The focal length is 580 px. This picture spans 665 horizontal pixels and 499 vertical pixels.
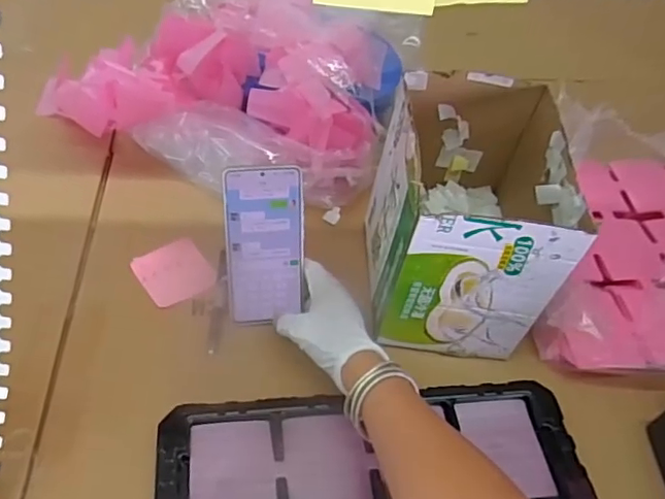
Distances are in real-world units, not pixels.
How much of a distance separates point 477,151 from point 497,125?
1.46 inches

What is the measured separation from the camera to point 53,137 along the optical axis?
741 millimetres

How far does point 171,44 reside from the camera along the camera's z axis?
738mm

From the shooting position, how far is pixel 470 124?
606 mm

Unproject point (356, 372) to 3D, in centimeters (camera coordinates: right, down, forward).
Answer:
(2.0, 10.6, 50.5)

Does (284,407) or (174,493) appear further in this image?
(284,407)

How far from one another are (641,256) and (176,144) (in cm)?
57.1

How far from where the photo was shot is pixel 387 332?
0.587m

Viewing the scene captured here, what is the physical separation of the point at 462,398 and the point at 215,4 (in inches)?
23.40

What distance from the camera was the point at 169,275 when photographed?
2.105ft

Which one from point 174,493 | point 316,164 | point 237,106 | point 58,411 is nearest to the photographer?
point 174,493

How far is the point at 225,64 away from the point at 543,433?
56.9 cm

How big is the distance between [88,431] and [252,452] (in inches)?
6.16

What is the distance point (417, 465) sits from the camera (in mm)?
419

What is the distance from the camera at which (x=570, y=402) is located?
2.077 feet

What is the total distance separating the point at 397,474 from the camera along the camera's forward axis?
0.433 metres

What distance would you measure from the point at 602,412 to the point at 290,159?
17.07 inches

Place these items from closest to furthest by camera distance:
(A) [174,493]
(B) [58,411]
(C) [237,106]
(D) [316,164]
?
(A) [174,493], (B) [58,411], (D) [316,164], (C) [237,106]

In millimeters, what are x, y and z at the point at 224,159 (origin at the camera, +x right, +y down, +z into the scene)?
(-132, -110, 700)

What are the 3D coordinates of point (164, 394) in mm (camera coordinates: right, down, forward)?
(-166, 143, 564)

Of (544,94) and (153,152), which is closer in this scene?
(544,94)

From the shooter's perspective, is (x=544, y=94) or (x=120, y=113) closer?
(x=544, y=94)

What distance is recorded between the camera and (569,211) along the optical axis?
1.638 feet
